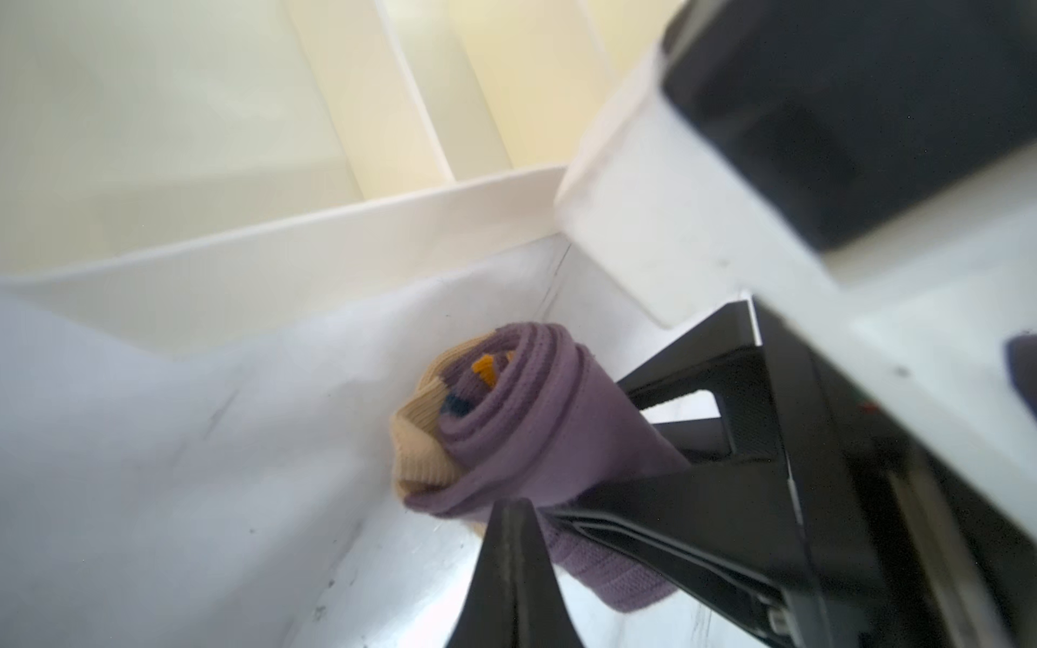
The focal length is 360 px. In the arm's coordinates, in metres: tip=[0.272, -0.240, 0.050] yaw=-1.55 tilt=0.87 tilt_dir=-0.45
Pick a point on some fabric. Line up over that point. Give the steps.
Fabric: at (524, 424)
Where the gripper would land: (453, 499)
Offset right in the image ≈ 0.000 m
Offset up in the image ≈ 0.024 m
Image right, in the arm's axes = (cos(yaw), sin(yaw)) = (cos(-1.55), sin(-1.55)) = (0.021, -1.000)
Image up, in the arm's axes = (-sin(yaw), cos(yaw)) = (1.000, 0.021)
Move = offset right · image right + offset up · image up = 0.000 · (0.021, -1.000) + 0.024 · (1.000, 0.021) = (0.024, 0.001) m
Goal = tip + move = (0.272, -0.240) + (0.024, 0.001) = (0.296, -0.239) m
Length of the move = √(0.024² + 0.001²) = 0.024 m
Lined up before moving (within 0.02 m)? 0.024 ≥ 0.02, so no
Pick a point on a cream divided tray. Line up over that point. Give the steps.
Cream divided tray: at (261, 160)
Where the gripper would land: (453, 499)
Offset right in the image ≈ -0.074 m
Offset up in the image ≈ 0.105 m
Image right, in the arm's axes = (cos(yaw), sin(yaw)) = (cos(-1.55), sin(-1.55)) = (0.021, -1.000)
Image up, in the arm's axes = (-sin(yaw), cos(yaw)) = (1.000, 0.021)
Move = offset right · image right + offset up · image up = -0.074 · (0.021, -1.000) + 0.105 · (1.000, 0.021) = (0.103, 0.076) m
Goal = tip + move = (0.272, -0.240) + (0.103, 0.076) = (0.375, -0.164) m
Length of the move = √(0.103² + 0.076²) = 0.128 m
Lined up before moving (within 0.02 m)? 0.128 ≥ 0.02, so no
